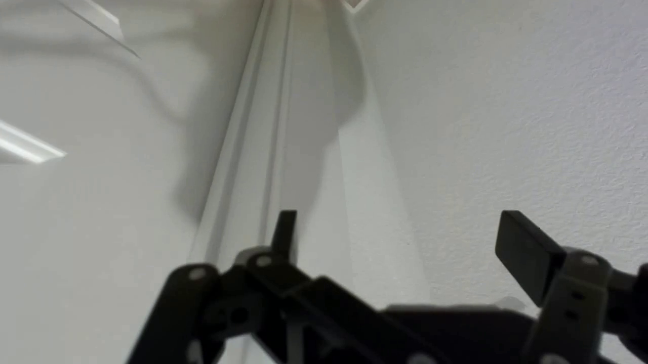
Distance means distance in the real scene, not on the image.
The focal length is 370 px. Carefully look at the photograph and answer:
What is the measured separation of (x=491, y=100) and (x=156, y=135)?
422 mm

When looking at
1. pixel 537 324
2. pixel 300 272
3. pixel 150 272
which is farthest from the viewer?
pixel 150 272

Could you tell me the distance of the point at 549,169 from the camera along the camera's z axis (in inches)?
15.50

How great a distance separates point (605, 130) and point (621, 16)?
0.16 meters

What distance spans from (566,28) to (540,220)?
281 millimetres

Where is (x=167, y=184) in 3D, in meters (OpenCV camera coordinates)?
(-0.150, 0.001, 0.351)

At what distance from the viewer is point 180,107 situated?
1.404 ft

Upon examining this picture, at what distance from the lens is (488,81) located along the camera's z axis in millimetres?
531

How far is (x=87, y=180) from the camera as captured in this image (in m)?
0.29

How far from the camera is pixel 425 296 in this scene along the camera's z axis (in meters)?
0.41

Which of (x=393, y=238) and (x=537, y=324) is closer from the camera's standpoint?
(x=537, y=324)

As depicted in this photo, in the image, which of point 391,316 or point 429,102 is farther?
point 429,102

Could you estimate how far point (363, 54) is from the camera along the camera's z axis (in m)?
0.86

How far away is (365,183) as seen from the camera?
0.46 m

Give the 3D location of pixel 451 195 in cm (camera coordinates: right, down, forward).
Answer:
(15.7, 1.5, 46.6)

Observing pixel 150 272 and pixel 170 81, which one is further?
pixel 170 81

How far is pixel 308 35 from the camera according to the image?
0.61m

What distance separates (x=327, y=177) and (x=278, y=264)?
0.924ft

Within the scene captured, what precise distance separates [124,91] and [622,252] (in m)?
0.47

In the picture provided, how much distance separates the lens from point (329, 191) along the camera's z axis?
1.241ft

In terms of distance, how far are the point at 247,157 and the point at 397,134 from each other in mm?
309

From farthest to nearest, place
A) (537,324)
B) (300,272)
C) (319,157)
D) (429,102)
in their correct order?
1. (429,102)
2. (319,157)
3. (300,272)
4. (537,324)

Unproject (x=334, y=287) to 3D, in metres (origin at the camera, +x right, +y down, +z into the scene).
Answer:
(0.002, 0.027, 0.095)
